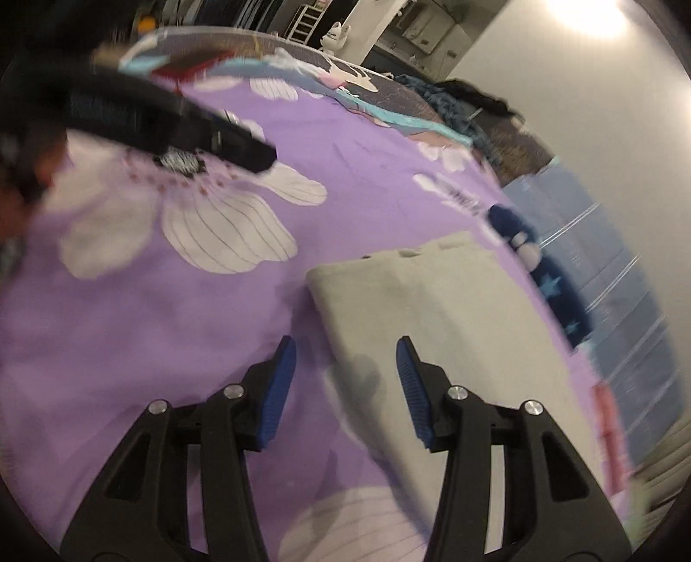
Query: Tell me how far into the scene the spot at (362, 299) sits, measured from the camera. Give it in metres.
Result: 0.139
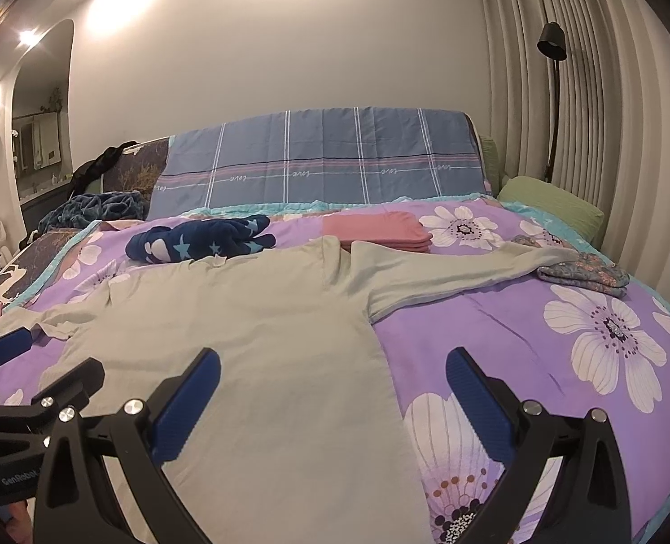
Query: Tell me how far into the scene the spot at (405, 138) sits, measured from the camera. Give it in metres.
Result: 1.094
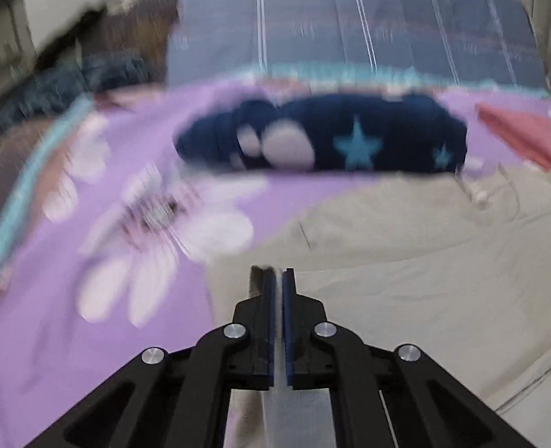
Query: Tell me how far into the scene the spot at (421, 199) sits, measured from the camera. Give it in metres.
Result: 0.224
